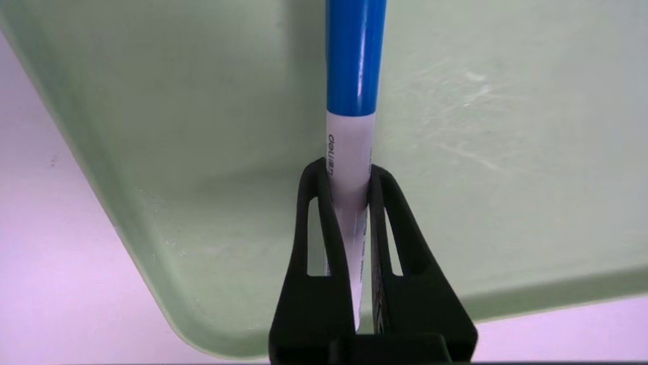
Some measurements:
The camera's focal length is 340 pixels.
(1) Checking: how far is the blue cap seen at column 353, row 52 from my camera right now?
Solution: Somewhere near 110 millimeters.
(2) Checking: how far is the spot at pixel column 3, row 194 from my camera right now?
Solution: Somewhere near 141 millimeters.
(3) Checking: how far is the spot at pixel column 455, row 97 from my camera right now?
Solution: Somewhere near 130 millimeters.
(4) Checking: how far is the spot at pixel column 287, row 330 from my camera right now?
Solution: Somewhere near 82 millimeters.
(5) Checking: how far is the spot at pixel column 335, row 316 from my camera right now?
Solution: Somewhere near 86 millimeters.
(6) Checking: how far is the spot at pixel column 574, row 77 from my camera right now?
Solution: Somewhere near 129 millimeters.
